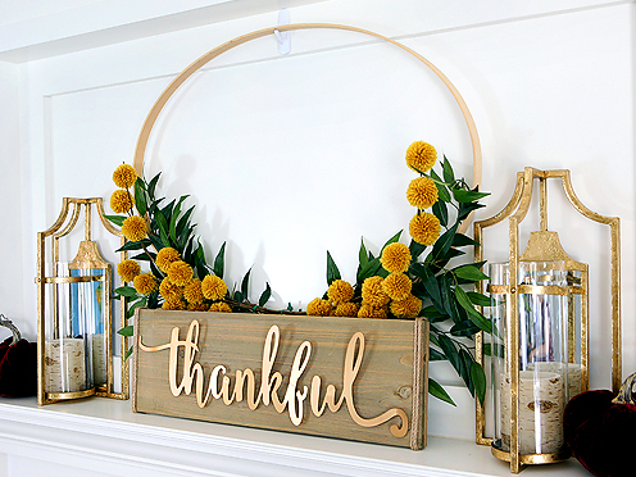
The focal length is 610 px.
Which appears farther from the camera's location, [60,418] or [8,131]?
[8,131]

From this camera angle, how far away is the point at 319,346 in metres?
1.04

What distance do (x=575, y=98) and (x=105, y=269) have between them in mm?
1014

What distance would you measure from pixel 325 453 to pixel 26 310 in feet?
3.07

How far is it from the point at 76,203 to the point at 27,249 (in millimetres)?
235

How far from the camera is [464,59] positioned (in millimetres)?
1059

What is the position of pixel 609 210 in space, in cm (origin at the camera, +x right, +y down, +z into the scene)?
(45, -4, 95)

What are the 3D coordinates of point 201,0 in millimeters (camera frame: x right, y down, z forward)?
(-226, -462, 1197)

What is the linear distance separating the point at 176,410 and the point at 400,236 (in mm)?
540

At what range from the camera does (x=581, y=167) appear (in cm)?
97

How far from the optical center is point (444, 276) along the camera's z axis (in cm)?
101

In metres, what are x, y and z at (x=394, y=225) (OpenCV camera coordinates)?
(0.14, -0.02, 1.11)

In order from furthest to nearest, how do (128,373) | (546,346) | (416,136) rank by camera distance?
1. (128,373)
2. (416,136)
3. (546,346)

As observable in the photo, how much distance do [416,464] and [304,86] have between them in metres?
0.72

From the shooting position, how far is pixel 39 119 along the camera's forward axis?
1.51 meters

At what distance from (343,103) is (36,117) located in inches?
32.5

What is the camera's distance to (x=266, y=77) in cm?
124

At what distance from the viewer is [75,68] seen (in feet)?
4.79

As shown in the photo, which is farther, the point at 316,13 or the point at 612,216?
the point at 316,13

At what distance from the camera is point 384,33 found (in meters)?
1.12

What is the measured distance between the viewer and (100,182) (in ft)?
4.71

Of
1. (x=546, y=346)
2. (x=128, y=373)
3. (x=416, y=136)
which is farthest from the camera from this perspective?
(x=128, y=373)
